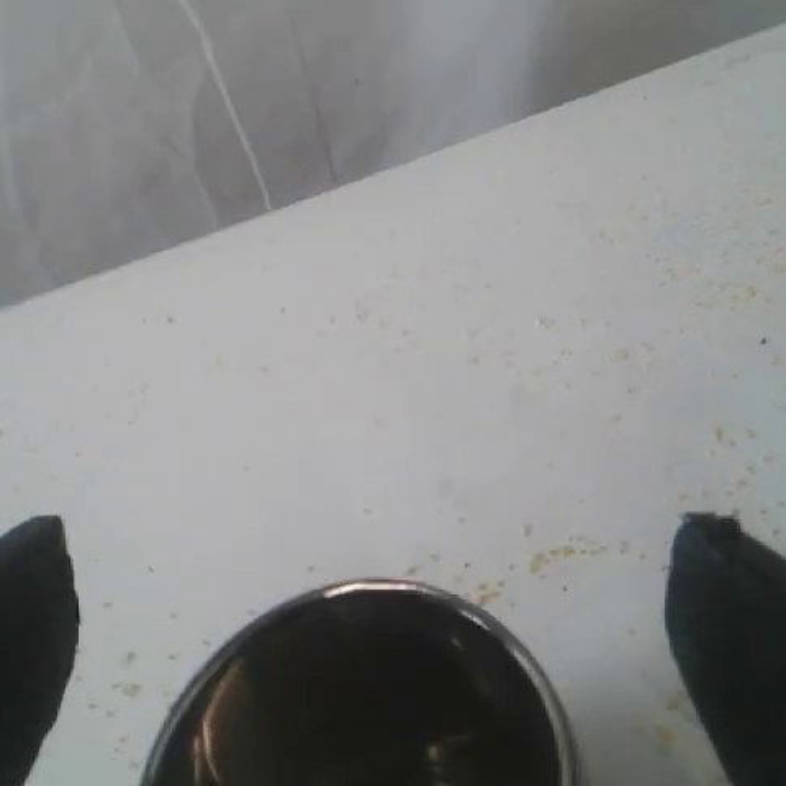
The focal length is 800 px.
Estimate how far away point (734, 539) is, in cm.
10.5
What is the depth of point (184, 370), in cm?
35.1
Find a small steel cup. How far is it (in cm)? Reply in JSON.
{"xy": [365, 683], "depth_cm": 16.0}
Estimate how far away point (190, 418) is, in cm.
32.4
